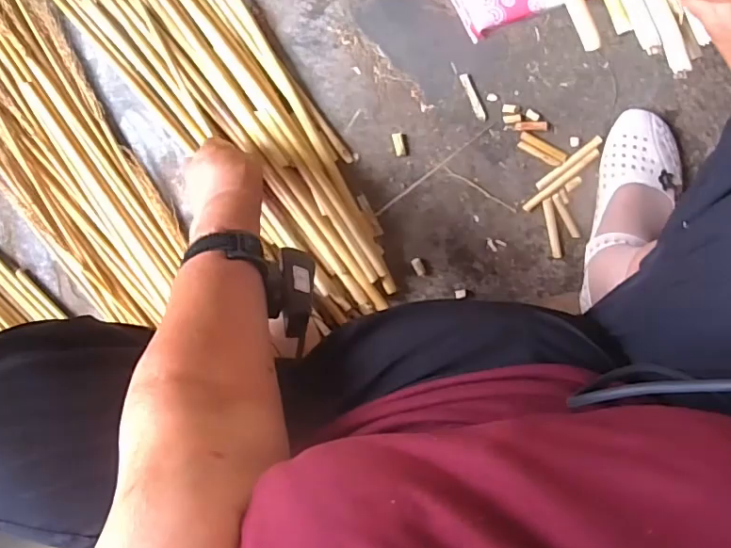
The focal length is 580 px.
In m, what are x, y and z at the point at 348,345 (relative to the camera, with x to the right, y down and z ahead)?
(-0.012, 0.048, 0.390)

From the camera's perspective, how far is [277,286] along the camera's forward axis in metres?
0.438

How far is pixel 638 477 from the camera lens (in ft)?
0.609

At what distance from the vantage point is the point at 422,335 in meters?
0.372

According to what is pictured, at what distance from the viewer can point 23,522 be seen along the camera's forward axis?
0.314 m

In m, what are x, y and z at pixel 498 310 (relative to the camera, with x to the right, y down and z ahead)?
(0.086, 0.022, 0.370)

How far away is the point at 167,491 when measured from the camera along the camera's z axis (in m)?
0.223

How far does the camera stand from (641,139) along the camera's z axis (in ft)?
1.786

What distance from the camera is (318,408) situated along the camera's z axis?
1.178ft

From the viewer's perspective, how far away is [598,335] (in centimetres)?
36.7

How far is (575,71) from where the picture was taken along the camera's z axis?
56.7 cm

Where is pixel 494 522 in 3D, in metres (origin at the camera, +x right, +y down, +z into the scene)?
(0.044, 0.081, 0.176)
